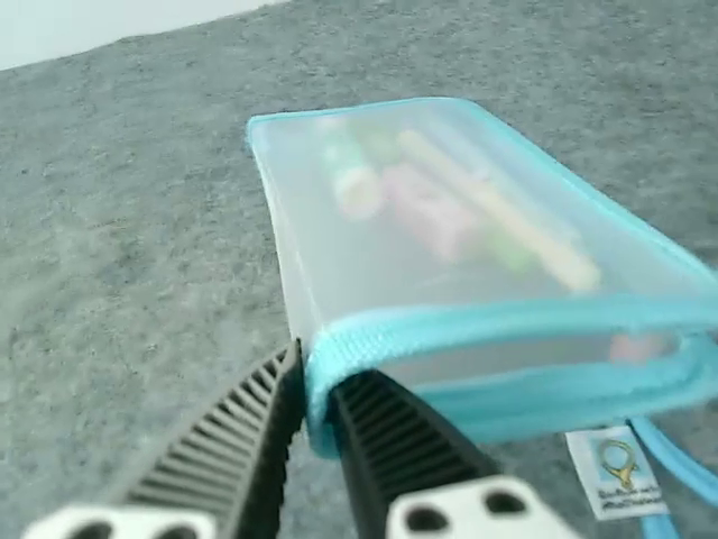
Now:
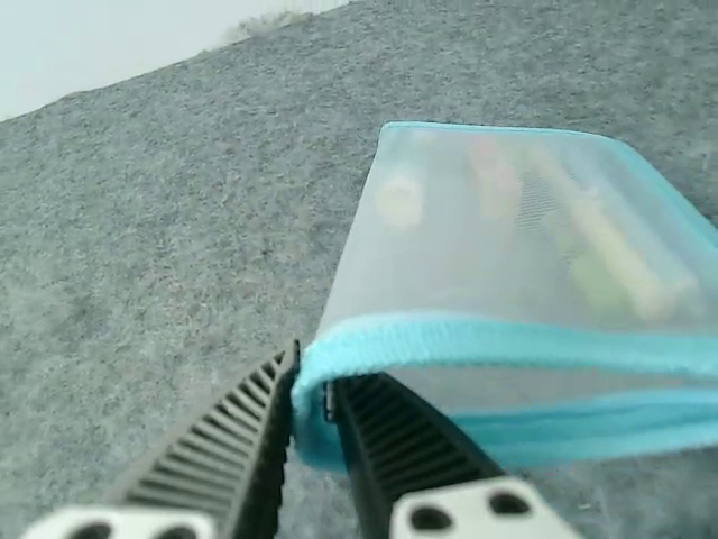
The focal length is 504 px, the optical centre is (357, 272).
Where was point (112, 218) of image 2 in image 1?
[162, 167]
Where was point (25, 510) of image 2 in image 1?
[60, 445]
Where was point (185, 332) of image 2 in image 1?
[228, 289]
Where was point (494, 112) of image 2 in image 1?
[564, 96]
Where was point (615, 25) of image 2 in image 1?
[700, 18]
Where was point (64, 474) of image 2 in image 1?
[100, 414]
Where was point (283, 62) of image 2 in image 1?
[346, 23]
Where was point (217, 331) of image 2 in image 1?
[260, 291]
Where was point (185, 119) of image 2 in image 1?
[242, 74]
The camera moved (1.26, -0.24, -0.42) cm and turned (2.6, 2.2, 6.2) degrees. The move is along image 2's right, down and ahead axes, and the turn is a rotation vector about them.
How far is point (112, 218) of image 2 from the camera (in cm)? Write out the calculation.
Same point in image 1: (162, 167)
Lens distortion: small
Corrected for the turn = (162, 167) rotated by (-2.6, -2.2, -6.2) degrees = (132, 212)
Parallax in x = 132 - 112 = 20 px
Pixels from centre = 132 - 357 = -225 px
Depth = (focal length × move right - pixels from centre × move ahead) / parallax = (504 × 1.26 - (-225) × (-0.42)) / 20 = (635.04 - 94.5) / 20 = 540.54 / 20 = 27.0 cm
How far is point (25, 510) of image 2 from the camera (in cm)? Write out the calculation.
Same point in image 1: (60, 445)
Lens distortion: small
Corrected for the turn = (60, 445) rotated by (-2.6, -2.2, -6.2) degrees = (50, 509)
Parallax in x = 50 - 25 = 25 px
Pixels from centre = 50 - 357 = -307 px
Depth = (focal length × move right - pixels from centre × move ahead) / parallax = (504 × 1.26 - (-307) × (-0.42)) / 25 = (635.04 - 128.94) / 25 = 506.1 / 25 = 20.2 cm
